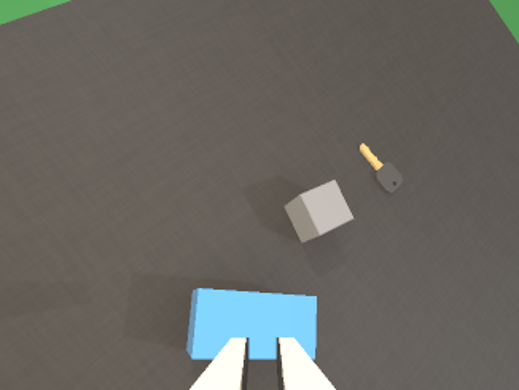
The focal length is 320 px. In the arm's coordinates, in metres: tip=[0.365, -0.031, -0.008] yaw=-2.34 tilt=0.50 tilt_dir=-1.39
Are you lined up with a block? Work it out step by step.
Block: at (250, 322)
Where the gripper would land: (238, 337)
Offset right in the picture ≈ 0.006 m
Offset up in the picture ≈ 0.008 m
Picture right, in the arm's axes = (cos(yaw), sin(yaw)) = (cos(-2.34), sin(-2.34)) = (-0.696, -0.718)
Picture up, in the arm's axes = (-sin(yaw), cos(yaw)) = (0.718, -0.696)
Move = offset right × picture right + offset up × picture up = 0.006 × (-0.696, -0.718) + 0.008 × (0.718, -0.696) = (0.002, -0.010) m
New position = tip + move = (0.365, -0.031) + (0.002, -0.010) = (0.367, -0.041) m
Distance to move = √(0.002² + (-0.010)²) = 0.010 m
Lined up (within 0.02 m)? 0.010 < 0.02, so yes
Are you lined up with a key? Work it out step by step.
Key: at (382, 172)
Where the gripper would land: (238, 337)
Offset right in the picture ≈ 0.123 m
Offset up in the picture ≈ 0.122 m
Picture right, in the arm's axes = (cos(yaw), sin(yaw)) = (cos(-2.34), sin(-2.34)) = (-0.696, -0.718)
Picture up, in the arm's axes = (-sin(yaw), cos(yaw)) = (0.718, -0.696)
Move = offset right × picture right + offset up × picture up = 0.123 × (-0.696, -0.718) + 0.122 × (0.718, -0.696) = (0.002, -0.173) m
New position = tip + move = (0.365, -0.031) + (0.002, -0.173) = (0.367, -0.204) m
Distance to move = √(0.002² + (-0.173)²) = 0.173 m
Lined up (within 0.02 m)? 0.173 ≥ 0.02, so no
